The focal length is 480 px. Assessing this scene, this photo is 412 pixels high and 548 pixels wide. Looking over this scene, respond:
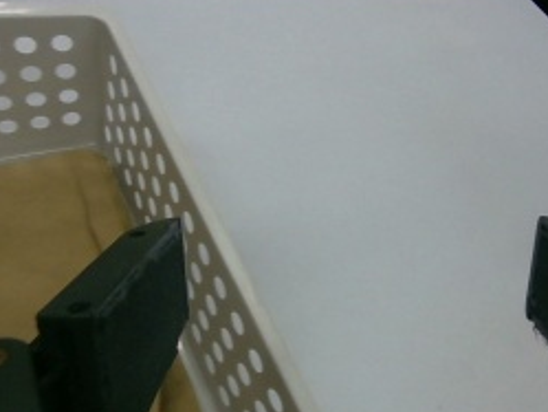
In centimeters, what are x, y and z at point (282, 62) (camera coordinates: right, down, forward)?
(0.8, -11.2, 37.7)

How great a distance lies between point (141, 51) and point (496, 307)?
295mm

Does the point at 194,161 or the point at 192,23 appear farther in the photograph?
the point at 192,23

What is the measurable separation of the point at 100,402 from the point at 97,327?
1.1 centimetres

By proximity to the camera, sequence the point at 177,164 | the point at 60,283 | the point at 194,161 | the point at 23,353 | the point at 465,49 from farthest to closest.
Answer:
1. the point at 465,49
2. the point at 194,161
3. the point at 60,283
4. the point at 177,164
5. the point at 23,353

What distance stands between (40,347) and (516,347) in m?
0.294

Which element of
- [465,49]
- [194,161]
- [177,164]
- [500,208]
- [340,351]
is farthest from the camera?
[465,49]

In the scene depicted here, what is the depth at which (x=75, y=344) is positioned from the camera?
67 mm

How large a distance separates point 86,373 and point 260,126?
0.901 ft

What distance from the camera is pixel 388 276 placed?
290mm

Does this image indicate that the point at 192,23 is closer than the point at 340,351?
No

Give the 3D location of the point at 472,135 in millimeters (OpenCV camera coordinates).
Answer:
(169, -60, 394)

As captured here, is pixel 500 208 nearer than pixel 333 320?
No

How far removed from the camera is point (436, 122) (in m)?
0.390

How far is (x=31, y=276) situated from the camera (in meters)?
0.229

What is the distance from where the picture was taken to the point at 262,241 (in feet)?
0.921

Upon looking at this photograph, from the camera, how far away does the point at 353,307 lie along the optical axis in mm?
272

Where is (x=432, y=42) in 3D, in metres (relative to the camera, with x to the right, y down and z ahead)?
(0.157, -0.161, 0.460)

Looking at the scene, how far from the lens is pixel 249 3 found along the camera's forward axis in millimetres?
408

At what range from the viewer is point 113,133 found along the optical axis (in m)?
0.256

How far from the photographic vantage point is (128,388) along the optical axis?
0.074 metres

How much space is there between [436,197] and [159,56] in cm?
22.1

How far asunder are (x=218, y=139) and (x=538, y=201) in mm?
260
